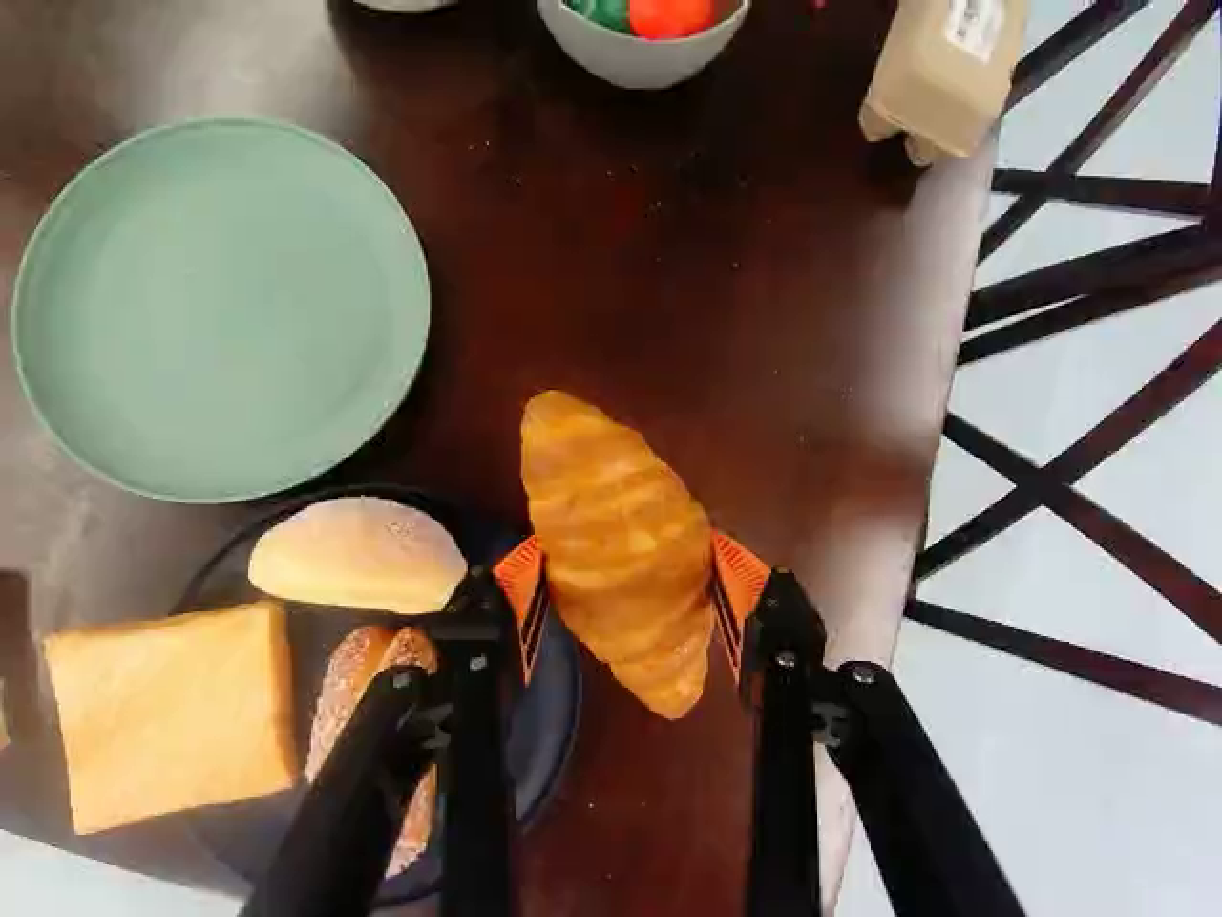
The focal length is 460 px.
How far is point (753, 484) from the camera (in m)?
0.342
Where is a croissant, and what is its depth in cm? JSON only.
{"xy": [625, 539], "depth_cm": 15.8}
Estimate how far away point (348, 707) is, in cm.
24.2
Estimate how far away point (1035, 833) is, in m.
1.108
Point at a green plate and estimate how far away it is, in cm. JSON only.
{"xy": [222, 291], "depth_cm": 30.9}
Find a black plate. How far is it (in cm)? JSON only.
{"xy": [243, 831], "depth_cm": 26.8}
